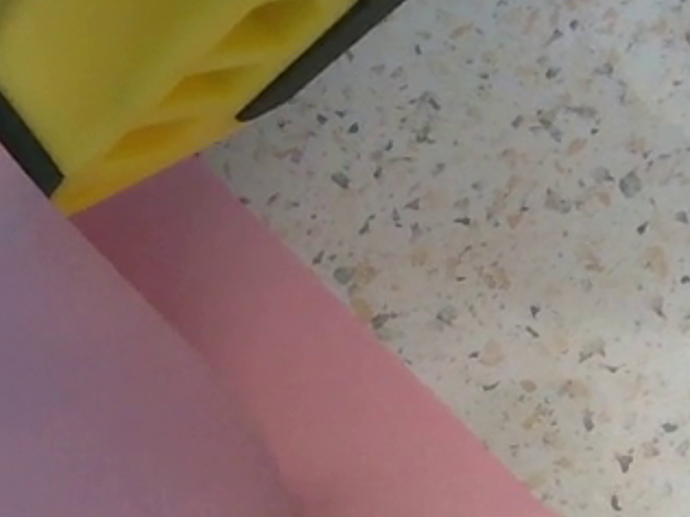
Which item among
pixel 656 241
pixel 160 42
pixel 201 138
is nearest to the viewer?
pixel 160 42

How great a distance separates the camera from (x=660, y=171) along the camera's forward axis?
13.3cm

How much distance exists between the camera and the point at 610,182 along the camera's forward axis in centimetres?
13.4

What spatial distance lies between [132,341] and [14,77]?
0.06m

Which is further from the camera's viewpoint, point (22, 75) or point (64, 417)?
point (64, 417)

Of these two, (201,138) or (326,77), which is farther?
(326,77)

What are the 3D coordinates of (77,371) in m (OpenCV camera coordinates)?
(-0.044, 0.019, 0.137)

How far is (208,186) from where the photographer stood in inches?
5.72

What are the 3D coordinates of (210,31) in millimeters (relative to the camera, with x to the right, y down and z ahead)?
(-12, -20, 74)

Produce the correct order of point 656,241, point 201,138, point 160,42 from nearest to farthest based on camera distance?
point 160,42, point 201,138, point 656,241

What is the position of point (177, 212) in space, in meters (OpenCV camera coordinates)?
(-0.029, -0.008, 0.145)

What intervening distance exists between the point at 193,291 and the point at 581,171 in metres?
0.07

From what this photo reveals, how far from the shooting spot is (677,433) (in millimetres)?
124

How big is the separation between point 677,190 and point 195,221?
0.08 m

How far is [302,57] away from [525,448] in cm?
6.9

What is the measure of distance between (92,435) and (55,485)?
0.035 feet

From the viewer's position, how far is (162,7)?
0.07 metres

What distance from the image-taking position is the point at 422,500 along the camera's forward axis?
0.420 ft

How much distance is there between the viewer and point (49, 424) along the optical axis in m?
0.14

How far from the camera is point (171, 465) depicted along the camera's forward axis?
0.13 meters

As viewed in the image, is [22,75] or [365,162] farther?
[365,162]

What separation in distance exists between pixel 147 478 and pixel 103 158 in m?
0.06

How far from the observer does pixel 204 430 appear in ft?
0.44
